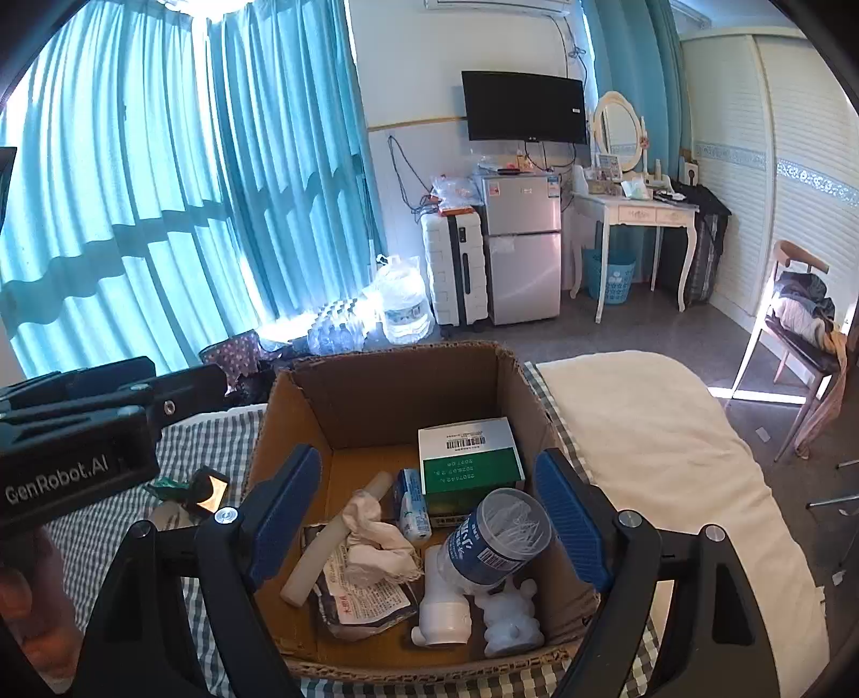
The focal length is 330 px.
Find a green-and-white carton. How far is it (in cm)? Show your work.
Location: (470, 457)
Endpoints: (420, 478), (517, 450)
Size in pixels = sqrt((517 - 420)^2 + (478 - 450)^2) = 101 px
Actual size ≈ 9.0 cm
Depth = focal length * actual size / size in pixels = 330 * 9.0 / 101 = 29.4 cm
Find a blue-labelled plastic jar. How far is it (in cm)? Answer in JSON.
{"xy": [494, 543], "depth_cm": 19.2}
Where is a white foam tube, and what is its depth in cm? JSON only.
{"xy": [333, 537], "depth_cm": 25.8}
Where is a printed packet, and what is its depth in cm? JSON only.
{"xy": [365, 596], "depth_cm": 22.5}
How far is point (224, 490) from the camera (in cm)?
35.5
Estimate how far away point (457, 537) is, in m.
0.23
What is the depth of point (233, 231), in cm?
168.2
